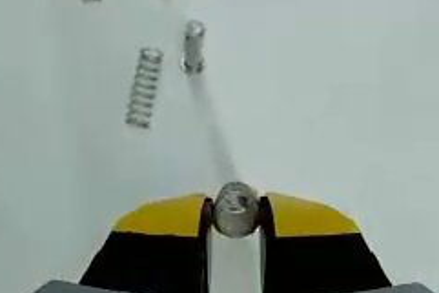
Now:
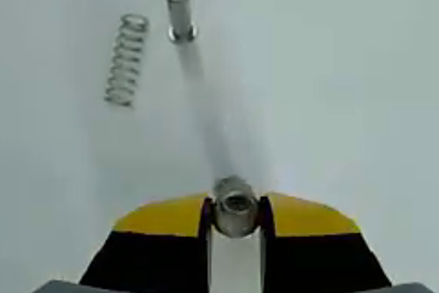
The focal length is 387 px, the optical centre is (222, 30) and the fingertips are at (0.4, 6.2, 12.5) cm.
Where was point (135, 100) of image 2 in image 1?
[151, 122]
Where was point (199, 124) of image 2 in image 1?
[208, 142]
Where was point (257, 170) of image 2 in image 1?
[257, 181]
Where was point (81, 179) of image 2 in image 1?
[101, 191]
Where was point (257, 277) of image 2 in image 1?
[257, 277]
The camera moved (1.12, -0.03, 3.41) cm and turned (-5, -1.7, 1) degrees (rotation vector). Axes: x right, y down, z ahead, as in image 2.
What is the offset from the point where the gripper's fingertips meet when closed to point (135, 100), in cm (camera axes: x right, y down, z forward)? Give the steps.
In image 1: (151, 122)
Lens distortion: small
With the camera's turn undone = (151, 122) rotated by (5, 1.7, -1) degrees = (165, 88)
Parallax in x = 165 − 135 = 30 px
Pixels from centre = 165 − 222 = -57 px
Depth = (focal length × move right − pixels from centre × move ahead) / parallax = (387 × 1.12 − (-57) × 3.41) / 30 = (433.44 − (-194.37)) / 30 = 627.81 / 30 = 20.9 cm
Right of the camera ≈ -4.9 cm
Down from the camera ≈ 3.9 cm
Offset = (right, down, depth) − fingertips = (-4.9, 3.9, 20.9) − (0.4, 6.2, 12.5) = (-5.3, -2.3, 8.4) cm
Between the fingers? no
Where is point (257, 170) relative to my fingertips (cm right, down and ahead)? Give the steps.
In image 1: (257, 181)
Lens distortion: too large to triangulate
Depth ≈ 20.2 cm
Right of the camera ≈ 1.9 cm
Down from the camera ≈ 7.7 cm
Offset = (right, down, depth) − fingertips = (1.9, 7.7, 20.2) − (0.4, 6.2, 12.5) = (1.5, 1.5, 7.7) cm
Between the fingers? no
